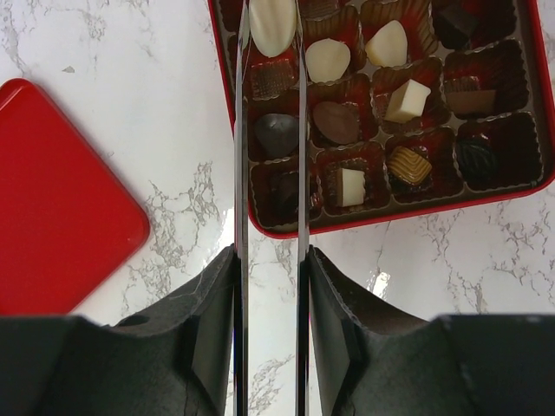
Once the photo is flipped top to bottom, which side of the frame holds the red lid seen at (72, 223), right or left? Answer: left
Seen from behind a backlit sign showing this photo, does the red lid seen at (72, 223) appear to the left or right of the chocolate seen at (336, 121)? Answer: right
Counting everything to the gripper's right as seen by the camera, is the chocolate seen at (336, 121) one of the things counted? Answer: yes
